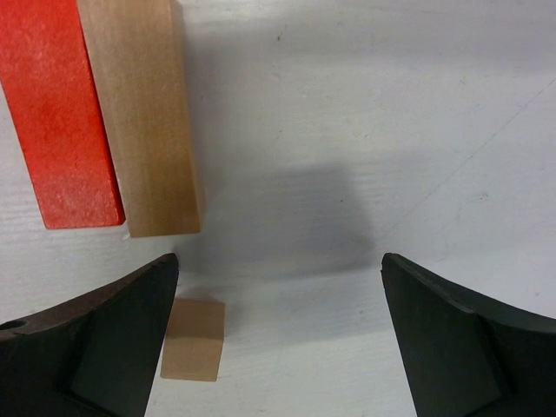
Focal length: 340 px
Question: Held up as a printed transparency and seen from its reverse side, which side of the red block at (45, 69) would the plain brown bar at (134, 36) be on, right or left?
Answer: left

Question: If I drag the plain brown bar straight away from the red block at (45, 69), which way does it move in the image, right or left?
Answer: right

